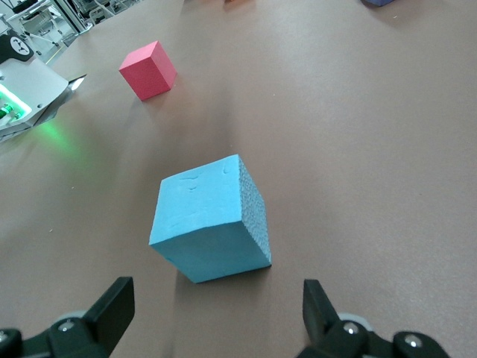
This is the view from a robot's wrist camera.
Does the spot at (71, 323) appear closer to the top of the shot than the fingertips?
no

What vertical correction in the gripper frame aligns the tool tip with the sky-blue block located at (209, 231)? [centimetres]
2.7 centimetres up

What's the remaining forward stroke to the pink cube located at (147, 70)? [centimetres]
roughly 30.8 centimetres

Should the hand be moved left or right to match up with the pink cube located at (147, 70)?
left

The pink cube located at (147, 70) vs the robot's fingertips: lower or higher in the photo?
higher

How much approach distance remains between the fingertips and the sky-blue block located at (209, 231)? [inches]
roughly 0.5 inches

